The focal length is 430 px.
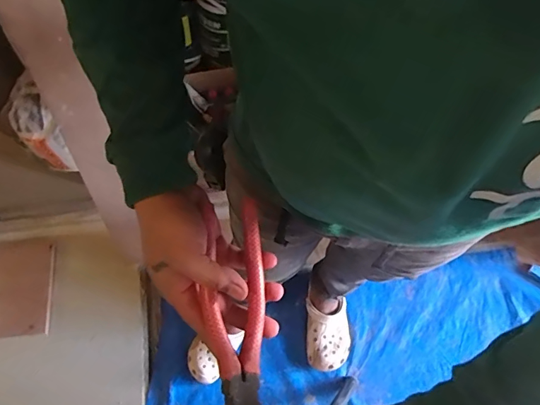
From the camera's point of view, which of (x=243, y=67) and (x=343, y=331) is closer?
(x=243, y=67)

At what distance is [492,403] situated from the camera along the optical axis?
0.290m

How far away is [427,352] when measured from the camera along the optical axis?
127.3 centimetres

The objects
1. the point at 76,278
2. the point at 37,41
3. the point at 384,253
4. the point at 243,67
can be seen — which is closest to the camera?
the point at 243,67

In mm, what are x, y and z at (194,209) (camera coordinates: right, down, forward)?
(-67, 6, 371)

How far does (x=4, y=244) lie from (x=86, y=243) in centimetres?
26.5

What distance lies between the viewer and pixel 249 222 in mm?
409

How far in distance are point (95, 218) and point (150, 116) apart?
1139 millimetres

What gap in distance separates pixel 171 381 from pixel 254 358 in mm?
960

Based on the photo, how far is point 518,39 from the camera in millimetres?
198

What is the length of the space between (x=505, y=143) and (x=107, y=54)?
0.300 m

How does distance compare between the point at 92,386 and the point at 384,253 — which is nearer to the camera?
the point at 384,253

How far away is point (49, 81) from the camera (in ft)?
2.597

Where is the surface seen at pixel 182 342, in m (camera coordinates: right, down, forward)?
(-0.269, 0.428, 1.291)

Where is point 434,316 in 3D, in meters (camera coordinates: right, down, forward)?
(0.480, 0.338, 1.320)

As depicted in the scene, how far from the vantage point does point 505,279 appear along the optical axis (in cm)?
137.1

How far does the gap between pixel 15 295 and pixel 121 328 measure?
1.099ft

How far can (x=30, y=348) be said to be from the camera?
1.220 meters

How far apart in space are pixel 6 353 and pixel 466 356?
133.5 centimetres

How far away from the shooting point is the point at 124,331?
4.193 feet

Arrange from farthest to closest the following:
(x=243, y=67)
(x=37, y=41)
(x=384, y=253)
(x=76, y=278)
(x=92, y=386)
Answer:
(x=76, y=278) → (x=92, y=386) → (x=37, y=41) → (x=384, y=253) → (x=243, y=67)

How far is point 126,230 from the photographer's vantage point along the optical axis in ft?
3.912

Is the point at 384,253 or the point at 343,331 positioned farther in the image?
the point at 343,331
